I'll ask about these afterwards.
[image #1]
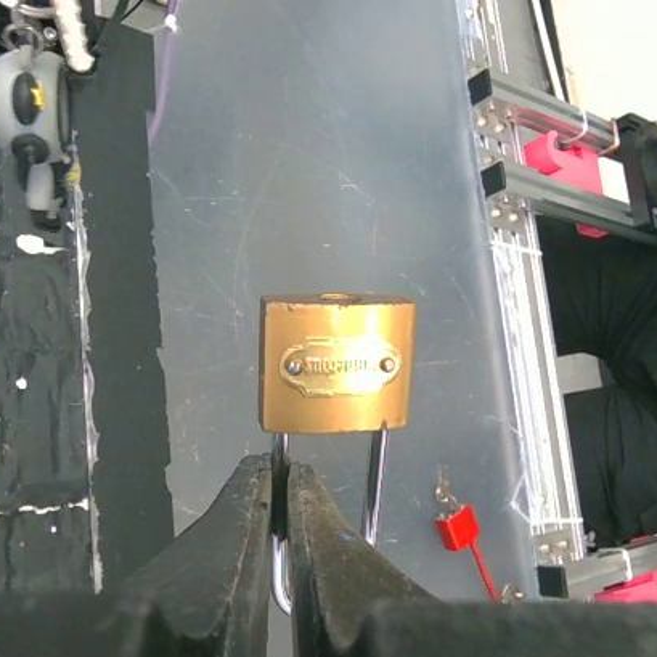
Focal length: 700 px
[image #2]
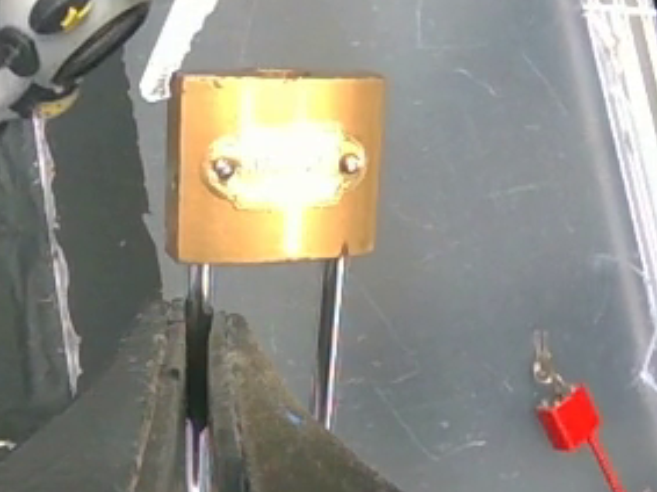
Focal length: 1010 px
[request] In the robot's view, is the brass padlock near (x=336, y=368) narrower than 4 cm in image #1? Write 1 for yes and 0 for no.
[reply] 1
